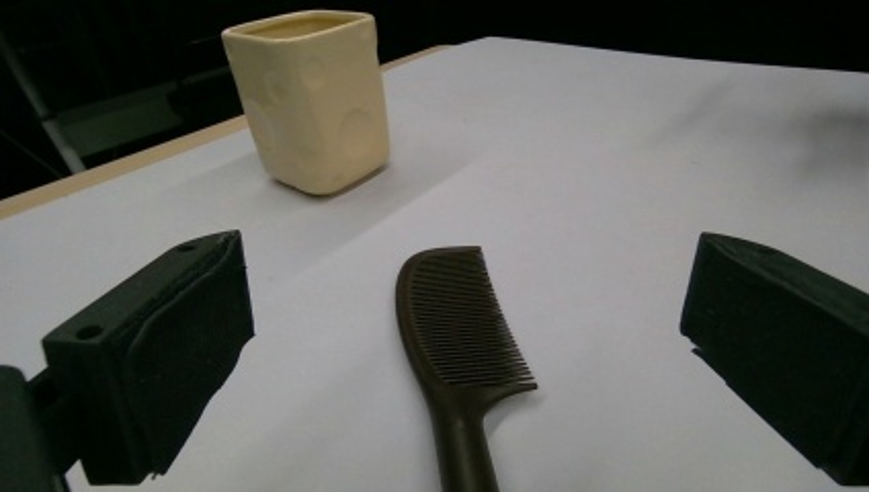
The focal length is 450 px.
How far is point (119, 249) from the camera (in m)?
0.28
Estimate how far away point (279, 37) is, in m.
0.32
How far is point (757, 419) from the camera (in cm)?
16.8
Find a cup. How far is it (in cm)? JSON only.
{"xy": [300, 54], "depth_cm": 26.0}
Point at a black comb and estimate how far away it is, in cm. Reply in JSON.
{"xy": [466, 359], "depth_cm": 19.0}
